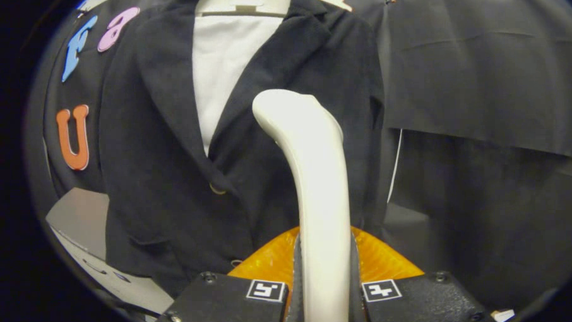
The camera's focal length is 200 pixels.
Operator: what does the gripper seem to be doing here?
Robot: it looks like it's being used to handle clothes, with a dark jacket hanging right in front of it.
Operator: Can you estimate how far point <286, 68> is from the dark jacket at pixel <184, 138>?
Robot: 0.135 meters.
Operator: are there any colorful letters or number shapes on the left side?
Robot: yes, a few
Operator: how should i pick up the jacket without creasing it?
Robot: lift it by its hanger
